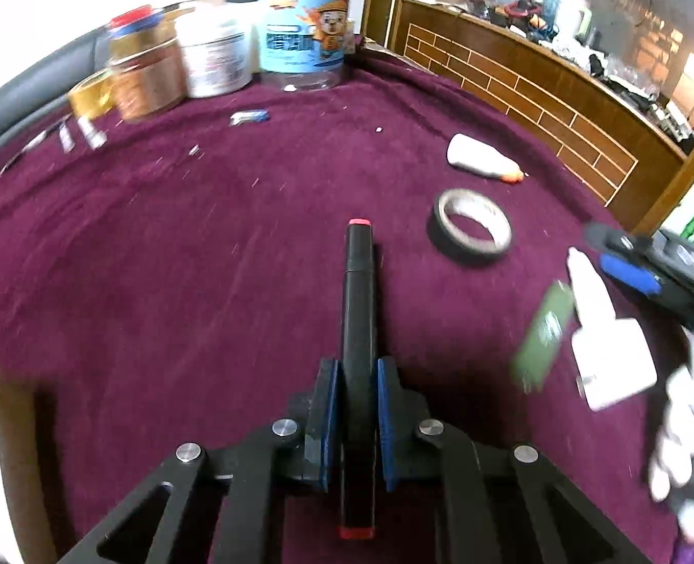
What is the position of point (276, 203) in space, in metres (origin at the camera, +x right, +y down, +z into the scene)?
(-0.046, -0.051, 0.195)

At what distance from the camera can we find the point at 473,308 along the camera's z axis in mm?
165

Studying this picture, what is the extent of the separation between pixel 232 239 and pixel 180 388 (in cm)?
9.0

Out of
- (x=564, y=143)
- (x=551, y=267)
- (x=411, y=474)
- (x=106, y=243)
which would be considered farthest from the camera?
(x=564, y=143)

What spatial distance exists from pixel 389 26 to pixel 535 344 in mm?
1457

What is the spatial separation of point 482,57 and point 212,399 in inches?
40.75

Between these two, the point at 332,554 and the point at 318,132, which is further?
the point at 318,132

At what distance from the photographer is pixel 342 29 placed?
253mm

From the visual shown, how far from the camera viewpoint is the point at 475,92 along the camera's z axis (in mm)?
789

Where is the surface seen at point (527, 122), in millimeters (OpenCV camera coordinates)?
(499, -449, 688)

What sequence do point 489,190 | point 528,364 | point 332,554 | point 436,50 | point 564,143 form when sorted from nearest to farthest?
1. point 332,554
2. point 528,364
3. point 489,190
4. point 564,143
5. point 436,50

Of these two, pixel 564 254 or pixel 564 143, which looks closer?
pixel 564 254

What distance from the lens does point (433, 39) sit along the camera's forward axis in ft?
2.724

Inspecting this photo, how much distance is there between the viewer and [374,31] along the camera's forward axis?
3.673ft

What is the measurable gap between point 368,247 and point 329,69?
25.4 cm

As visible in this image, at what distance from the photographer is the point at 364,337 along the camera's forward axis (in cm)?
12.3

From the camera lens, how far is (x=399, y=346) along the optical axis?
14.9 centimetres

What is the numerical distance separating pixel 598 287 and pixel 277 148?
0.259 m

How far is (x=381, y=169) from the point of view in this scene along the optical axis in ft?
0.742

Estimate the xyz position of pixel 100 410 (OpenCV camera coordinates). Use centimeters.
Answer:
(-12.3, 6.3, 11.0)

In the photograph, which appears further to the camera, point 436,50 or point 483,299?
point 436,50

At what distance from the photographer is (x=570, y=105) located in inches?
21.62

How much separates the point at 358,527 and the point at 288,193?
0.190 meters
